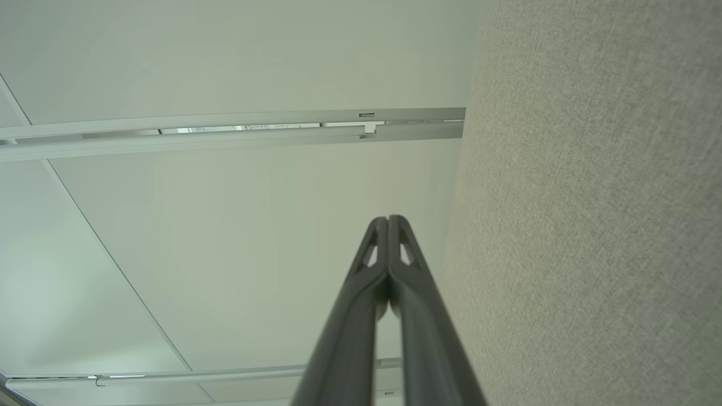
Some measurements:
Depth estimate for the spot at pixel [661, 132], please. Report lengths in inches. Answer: 4.9
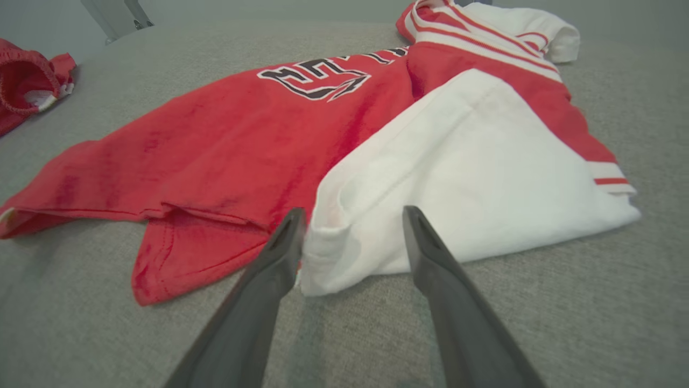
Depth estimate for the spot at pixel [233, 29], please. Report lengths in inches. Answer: 13.1
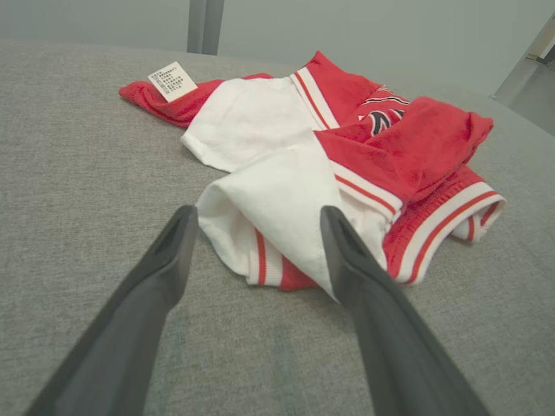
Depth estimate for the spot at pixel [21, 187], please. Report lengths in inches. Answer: 6.0
